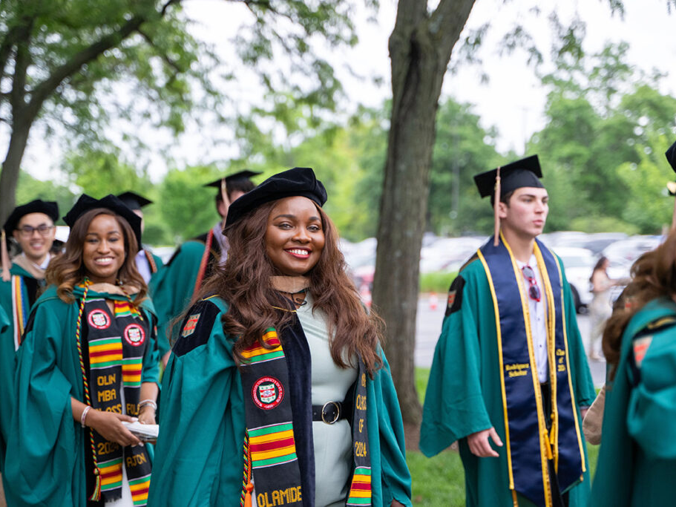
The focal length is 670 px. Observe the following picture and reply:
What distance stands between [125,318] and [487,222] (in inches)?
1770

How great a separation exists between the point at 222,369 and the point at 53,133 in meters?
7.48

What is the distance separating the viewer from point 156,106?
10.1 meters

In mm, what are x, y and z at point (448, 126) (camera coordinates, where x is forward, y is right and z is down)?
(48431, 7905, -9081)

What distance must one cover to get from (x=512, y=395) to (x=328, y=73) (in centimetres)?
625

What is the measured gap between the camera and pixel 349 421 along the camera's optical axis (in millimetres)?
2541

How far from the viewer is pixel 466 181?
4796 cm

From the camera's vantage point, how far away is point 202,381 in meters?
2.31

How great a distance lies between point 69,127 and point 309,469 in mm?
7759

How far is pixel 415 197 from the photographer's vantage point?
21.3ft

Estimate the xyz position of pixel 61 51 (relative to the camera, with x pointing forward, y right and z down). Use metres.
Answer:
(7.21, -2.98, -2.18)

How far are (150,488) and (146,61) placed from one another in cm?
870

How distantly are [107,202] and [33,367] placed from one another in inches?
38.8

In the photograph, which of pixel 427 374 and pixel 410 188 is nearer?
pixel 410 188

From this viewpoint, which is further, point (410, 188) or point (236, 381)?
point (410, 188)

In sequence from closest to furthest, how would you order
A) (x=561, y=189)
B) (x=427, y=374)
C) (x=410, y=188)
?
(x=410, y=188), (x=427, y=374), (x=561, y=189)

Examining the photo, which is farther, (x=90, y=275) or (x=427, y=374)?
(x=427, y=374)

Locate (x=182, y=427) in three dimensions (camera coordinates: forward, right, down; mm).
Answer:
(2284, -531, 592)

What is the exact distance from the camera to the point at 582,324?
16828 millimetres

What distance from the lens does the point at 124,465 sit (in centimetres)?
345

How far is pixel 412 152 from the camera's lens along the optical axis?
6.42 metres

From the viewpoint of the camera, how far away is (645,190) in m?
25.7

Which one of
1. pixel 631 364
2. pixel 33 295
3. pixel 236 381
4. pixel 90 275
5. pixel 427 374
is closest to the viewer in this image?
pixel 631 364
